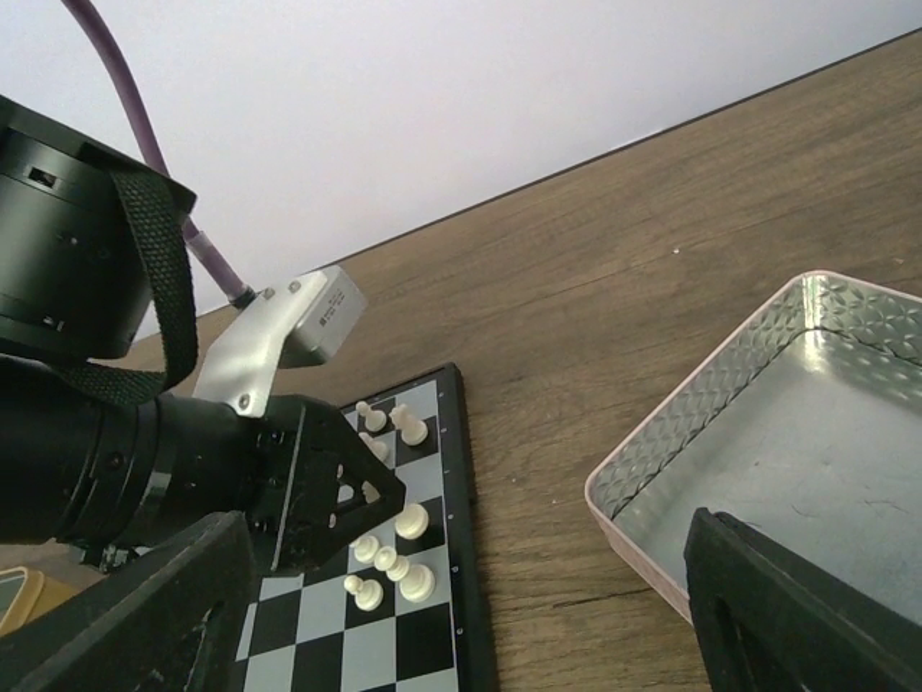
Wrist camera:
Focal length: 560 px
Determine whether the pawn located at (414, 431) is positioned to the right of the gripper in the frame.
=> Nope
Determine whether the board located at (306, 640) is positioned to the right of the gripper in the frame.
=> Nope
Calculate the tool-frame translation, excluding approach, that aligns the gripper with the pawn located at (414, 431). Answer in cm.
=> To center the pawn located at (414, 431) on the tool axis, the gripper moves 3.3 cm left and 13.5 cm down.
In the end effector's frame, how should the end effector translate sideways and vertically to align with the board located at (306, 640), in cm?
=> The gripper should go 8.8 cm left and 20.7 cm down.
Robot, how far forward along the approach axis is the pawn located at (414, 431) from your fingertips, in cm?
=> The pawn located at (414, 431): 23.7 cm.
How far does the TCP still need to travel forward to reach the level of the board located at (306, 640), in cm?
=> About 13.8 cm along the axis.
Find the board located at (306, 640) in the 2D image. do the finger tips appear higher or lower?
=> In the 2D image, the finger tips appear higher than the board located at (306, 640).
